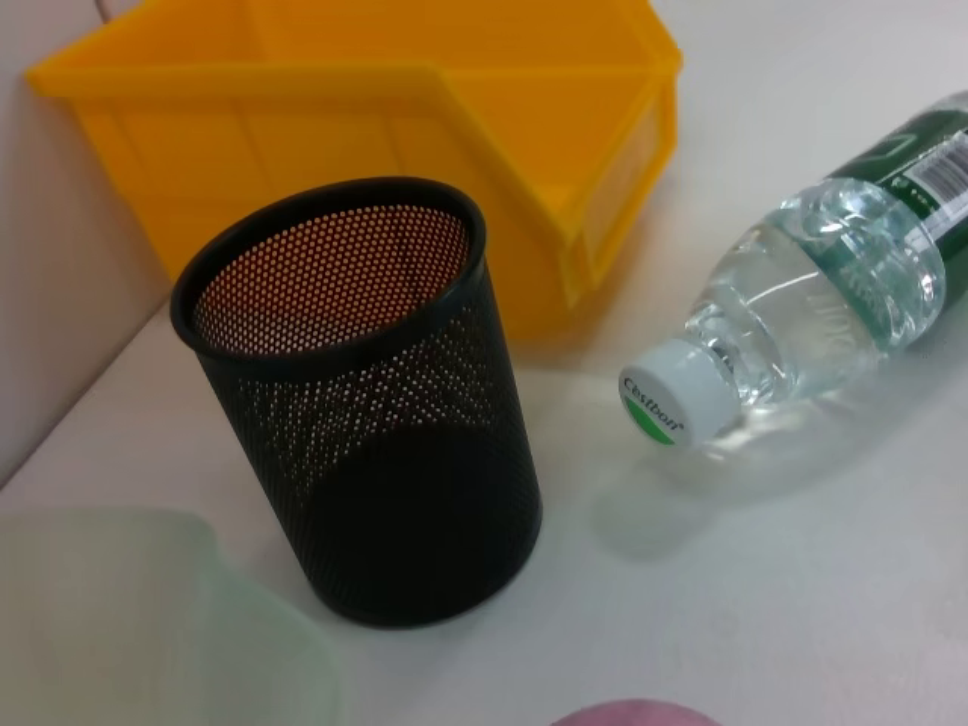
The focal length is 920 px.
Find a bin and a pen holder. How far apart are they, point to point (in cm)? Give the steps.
Bin: pixel (454, 105), depth ≈ 28.3 cm
Pen holder: pixel (362, 409), depth ≈ 21.9 cm
Offset in the image plane ≈ 9.3 cm
Depth offset = 28.3 - 21.9 = 6.4 cm
Straight-line distance = √(offset in the image plane² + depth offset²) = √(9.3² + 6.4²) = 11.3 cm
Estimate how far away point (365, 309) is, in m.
0.282
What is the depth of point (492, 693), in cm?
24.7
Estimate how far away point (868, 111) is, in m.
0.441
